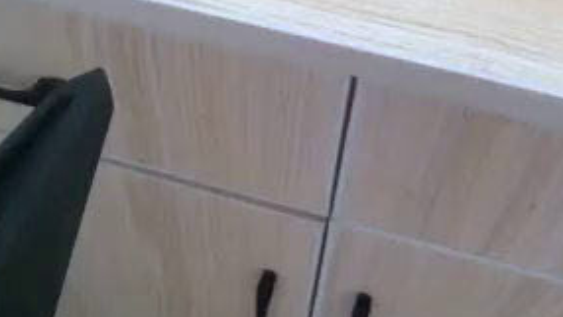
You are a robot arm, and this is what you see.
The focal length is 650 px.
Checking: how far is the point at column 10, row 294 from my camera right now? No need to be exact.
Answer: 84 mm
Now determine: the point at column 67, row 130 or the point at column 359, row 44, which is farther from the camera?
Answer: the point at column 359, row 44
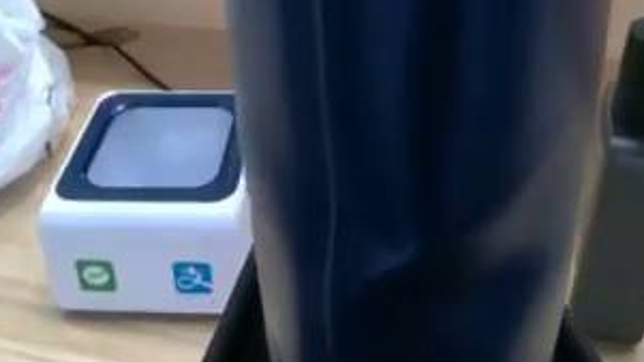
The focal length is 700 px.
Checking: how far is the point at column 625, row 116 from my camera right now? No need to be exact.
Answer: 267 mm
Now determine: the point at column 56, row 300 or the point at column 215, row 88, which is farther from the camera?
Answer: the point at column 215, row 88
